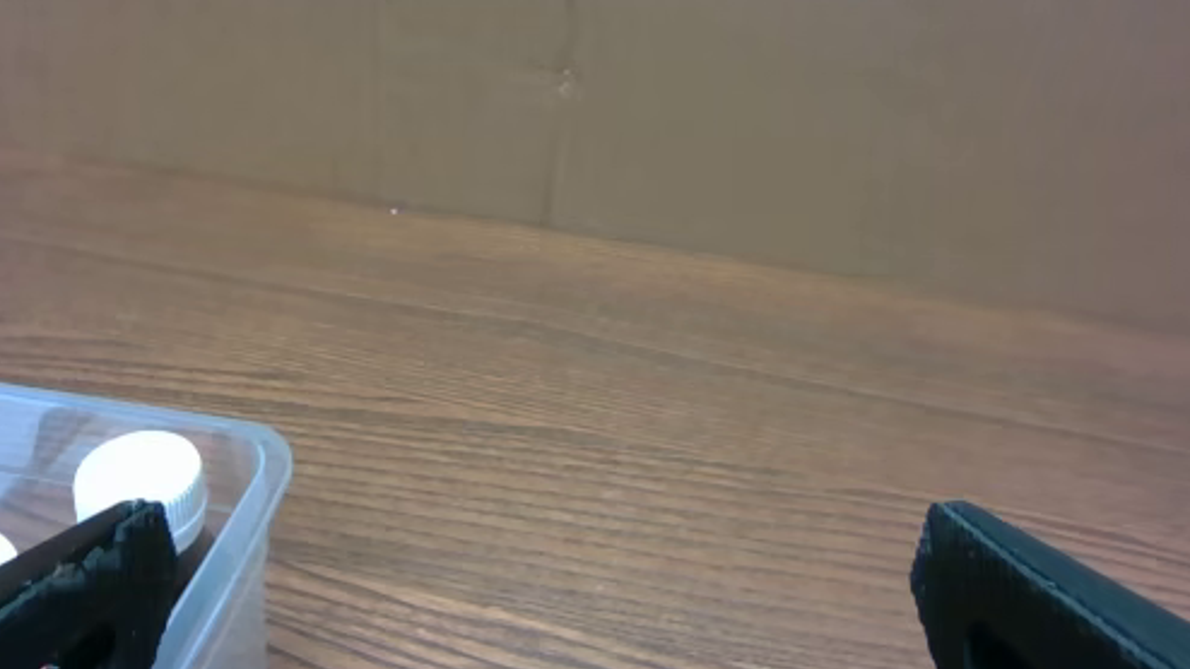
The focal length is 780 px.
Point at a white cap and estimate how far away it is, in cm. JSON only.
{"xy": [140, 465], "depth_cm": 20.2}
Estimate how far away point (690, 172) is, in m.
0.612
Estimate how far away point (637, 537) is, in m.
0.350
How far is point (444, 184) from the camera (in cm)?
65.7
